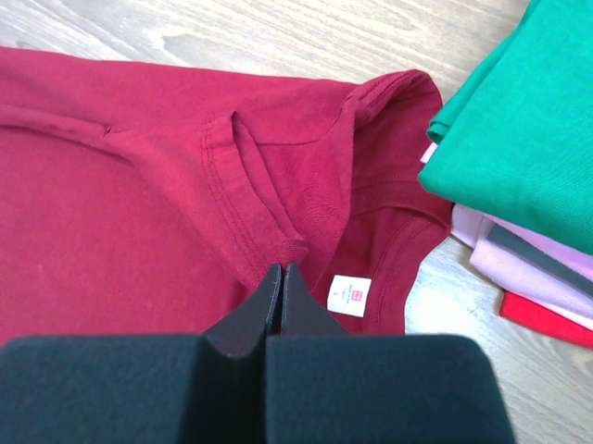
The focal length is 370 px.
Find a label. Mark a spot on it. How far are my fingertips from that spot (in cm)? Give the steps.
Where the fingertips would meet: pixel (284, 272), depth: about 14.9 cm
Label: pixel (348, 291), depth: about 24.1 cm
Forward = object depth - fingertip depth = 24.1 - 14.9 = 9.2 cm
Right of the fingertips: about 3.9 cm
Down from the fingertips: about 2.5 cm
Distance = sqrt(forward^2 + right^2 + down^2) = sqrt(9.2^2 + 3.9^2 + 2.5^2) = 10.3 cm
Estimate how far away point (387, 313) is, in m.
0.239
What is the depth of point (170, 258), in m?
0.280
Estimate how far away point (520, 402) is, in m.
0.226
